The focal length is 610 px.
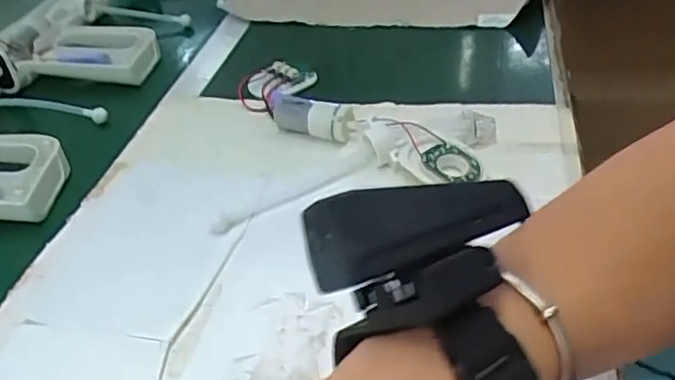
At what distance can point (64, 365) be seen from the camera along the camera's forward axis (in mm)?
320

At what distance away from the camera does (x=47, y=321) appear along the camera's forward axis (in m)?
0.341

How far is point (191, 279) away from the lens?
0.364 metres

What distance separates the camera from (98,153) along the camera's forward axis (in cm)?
56.8

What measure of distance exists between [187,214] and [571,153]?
10.55 inches

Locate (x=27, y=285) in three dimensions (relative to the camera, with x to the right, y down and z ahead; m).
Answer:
(-0.185, 0.057, 0.367)

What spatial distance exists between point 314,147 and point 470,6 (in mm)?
447

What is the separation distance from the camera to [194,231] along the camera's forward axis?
1.286ft

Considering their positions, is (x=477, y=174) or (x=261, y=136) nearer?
(x=477, y=174)

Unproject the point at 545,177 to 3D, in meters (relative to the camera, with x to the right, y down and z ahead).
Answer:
(0.143, -0.008, 0.422)

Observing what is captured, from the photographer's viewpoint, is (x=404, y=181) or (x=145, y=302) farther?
(x=404, y=181)

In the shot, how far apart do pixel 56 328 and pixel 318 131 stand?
8.81 inches

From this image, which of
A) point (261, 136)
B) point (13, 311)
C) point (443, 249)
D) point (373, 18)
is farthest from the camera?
point (373, 18)

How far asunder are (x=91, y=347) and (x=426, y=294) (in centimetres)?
22.7

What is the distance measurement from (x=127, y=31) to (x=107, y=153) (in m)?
0.142

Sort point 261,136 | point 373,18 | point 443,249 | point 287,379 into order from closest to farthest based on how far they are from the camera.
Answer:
point 443,249 < point 287,379 < point 261,136 < point 373,18

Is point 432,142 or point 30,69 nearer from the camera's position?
point 432,142

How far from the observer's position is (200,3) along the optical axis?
0.799 metres

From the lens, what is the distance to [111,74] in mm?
589

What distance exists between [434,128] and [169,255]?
0.657ft

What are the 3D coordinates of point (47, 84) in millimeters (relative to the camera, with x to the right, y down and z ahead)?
(-290, -105, 613)

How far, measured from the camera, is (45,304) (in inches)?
13.85

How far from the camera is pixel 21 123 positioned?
564mm
